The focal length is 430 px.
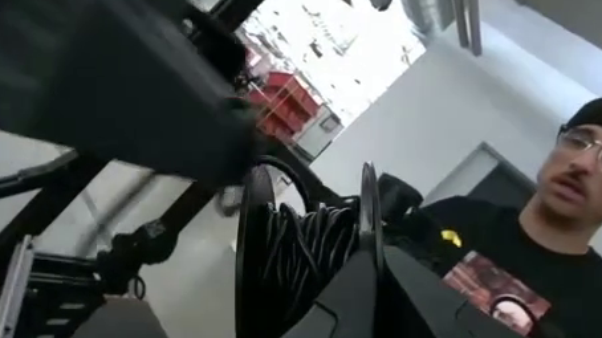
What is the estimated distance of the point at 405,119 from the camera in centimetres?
353.6

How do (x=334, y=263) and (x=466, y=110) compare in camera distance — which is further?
(x=466, y=110)

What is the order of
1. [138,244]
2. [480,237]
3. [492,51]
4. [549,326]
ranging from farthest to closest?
1. [492,51]
2. [138,244]
3. [480,237]
4. [549,326]

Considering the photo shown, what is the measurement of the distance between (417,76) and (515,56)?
77.9cm

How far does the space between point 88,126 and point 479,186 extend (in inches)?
130.54

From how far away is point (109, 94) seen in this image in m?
0.09

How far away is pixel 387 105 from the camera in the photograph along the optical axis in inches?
144.39

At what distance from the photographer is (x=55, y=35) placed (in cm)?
9.2

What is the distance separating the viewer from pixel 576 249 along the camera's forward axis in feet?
2.02

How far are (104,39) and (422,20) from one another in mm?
4121

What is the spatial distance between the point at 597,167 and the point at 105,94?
681mm

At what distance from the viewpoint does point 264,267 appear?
0.13m

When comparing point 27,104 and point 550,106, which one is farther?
point 550,106

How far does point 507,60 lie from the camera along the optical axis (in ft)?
10.77

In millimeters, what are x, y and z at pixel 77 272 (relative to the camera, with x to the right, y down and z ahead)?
(-424, 198, 838)

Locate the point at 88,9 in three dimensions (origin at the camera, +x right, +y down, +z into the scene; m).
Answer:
(-0.042, -0.032, 0.090)

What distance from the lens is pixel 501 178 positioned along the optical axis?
3044 mm

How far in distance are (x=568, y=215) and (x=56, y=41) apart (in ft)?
2.29

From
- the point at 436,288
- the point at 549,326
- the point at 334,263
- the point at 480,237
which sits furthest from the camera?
the point at 480,237

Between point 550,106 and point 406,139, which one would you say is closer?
point 550,106

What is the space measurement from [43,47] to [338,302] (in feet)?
0.26

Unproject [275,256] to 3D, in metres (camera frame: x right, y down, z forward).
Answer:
(-0.007, 0.026, 0.128)

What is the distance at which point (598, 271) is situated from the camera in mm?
596
